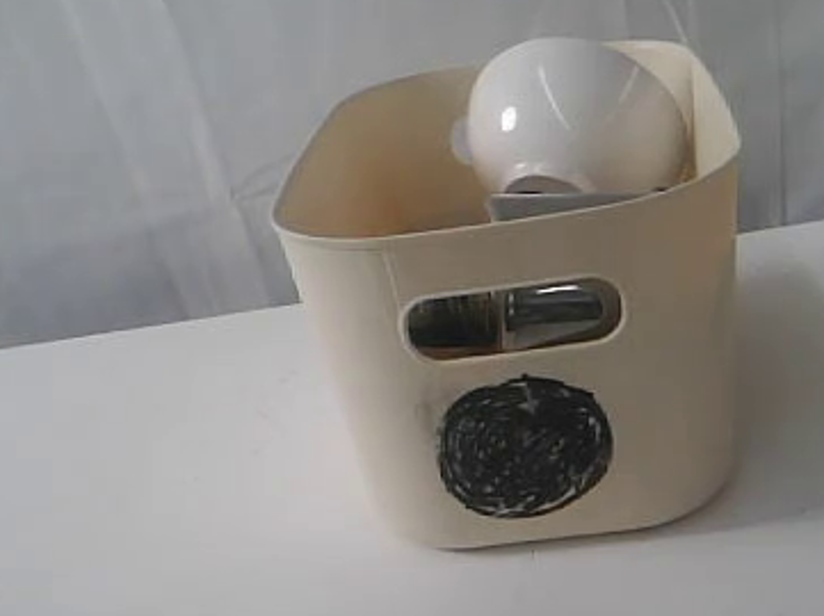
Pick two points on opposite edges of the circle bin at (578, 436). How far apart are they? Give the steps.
Real size ≈ 15.4 cm
Opposite edges: (317, 334), (732, 269)
Apparent size = √((732 - 317)² + (334 - 269)²) = 420 px
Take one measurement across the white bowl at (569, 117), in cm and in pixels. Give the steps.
Real size ≈ 10.2 cm
Opposite edges: (469, 116), (681, 116)
Apparent size = 681 - 469 = 212 px
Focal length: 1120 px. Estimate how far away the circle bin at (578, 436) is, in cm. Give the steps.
Depth = focal length · real size / apparent size = 1120 · 15.4 / 420 = 41.1 cm
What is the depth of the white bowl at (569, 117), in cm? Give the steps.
Depth = focal length · real size / apparent size = 1120 · 10.2 / 212 = 53.9 cm
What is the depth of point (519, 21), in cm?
70.9
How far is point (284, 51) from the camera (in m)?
0.721
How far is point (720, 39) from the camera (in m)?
0.712
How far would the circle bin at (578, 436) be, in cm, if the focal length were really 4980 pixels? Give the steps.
Depth = focal length · real size / apparent size = 4980 · 15.4 / 420 = 182.6 cm
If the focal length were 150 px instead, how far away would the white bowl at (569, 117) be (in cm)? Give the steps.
Depth = focal length · real size / apparent size = 150 · 10.2 / 212 = 7.2 cm
